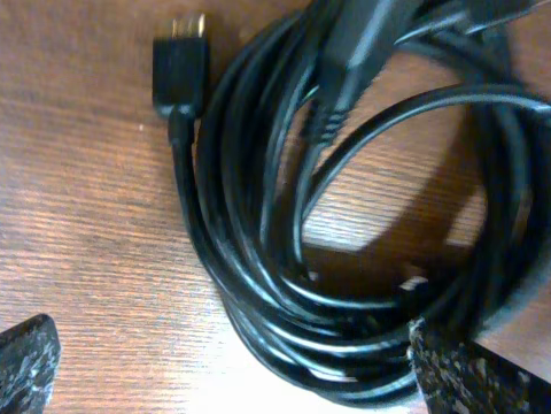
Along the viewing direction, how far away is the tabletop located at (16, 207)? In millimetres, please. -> 105
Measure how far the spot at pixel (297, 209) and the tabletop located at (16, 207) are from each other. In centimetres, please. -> 8.5
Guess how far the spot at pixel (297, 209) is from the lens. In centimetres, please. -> 11.6
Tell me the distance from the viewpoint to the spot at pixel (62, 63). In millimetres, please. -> 99
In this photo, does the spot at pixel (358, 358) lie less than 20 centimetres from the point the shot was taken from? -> yes
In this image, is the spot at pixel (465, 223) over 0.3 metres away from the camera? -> no
